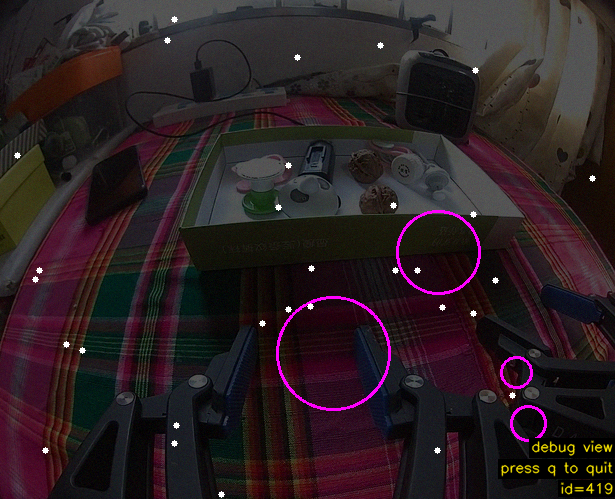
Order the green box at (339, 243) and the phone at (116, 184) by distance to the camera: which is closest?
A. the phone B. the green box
B.
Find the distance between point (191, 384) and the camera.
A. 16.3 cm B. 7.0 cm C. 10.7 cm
B.
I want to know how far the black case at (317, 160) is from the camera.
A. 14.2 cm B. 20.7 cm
B.
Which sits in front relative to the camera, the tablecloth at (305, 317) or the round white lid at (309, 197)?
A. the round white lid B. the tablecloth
B.
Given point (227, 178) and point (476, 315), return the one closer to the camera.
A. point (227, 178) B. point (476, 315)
B.
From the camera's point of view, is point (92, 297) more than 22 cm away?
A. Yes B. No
B.
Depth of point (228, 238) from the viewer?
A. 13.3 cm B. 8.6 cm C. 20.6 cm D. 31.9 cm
A.
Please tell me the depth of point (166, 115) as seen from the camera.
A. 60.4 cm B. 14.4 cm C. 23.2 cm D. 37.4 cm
D.
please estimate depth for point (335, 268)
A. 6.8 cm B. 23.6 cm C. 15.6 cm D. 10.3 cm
C.
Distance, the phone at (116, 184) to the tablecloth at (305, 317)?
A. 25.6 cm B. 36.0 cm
A.
